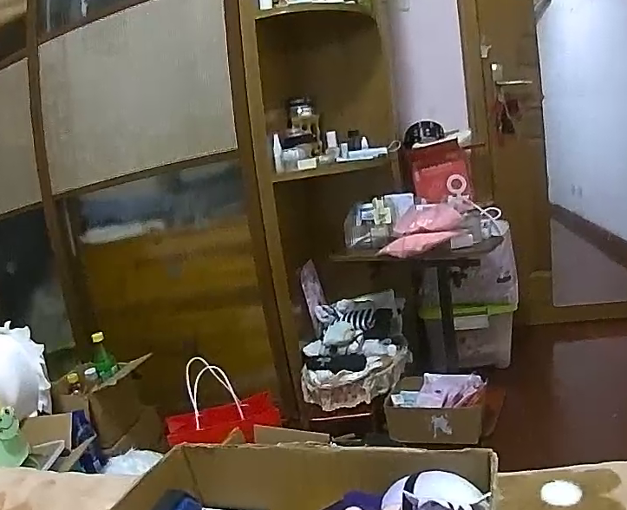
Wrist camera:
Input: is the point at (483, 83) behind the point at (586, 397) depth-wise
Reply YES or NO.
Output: YES.
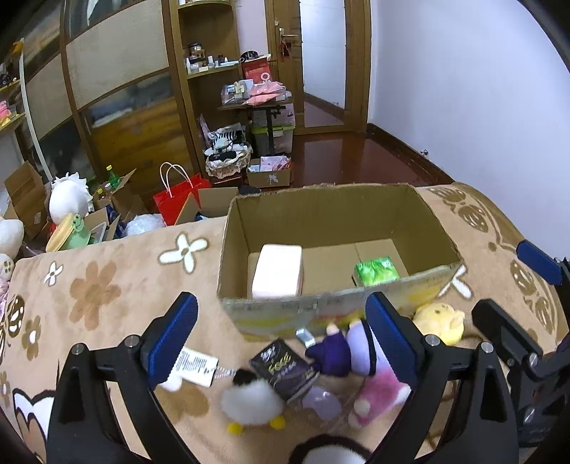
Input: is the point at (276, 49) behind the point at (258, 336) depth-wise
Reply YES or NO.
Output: YES.
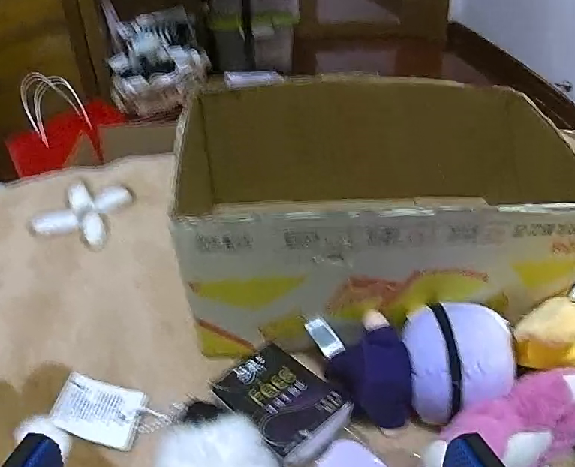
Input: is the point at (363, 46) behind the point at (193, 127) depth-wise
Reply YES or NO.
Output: YES.
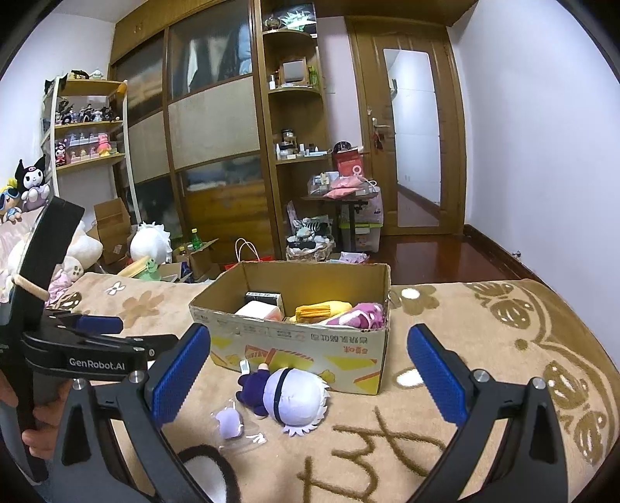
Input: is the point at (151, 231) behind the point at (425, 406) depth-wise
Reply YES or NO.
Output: YES.
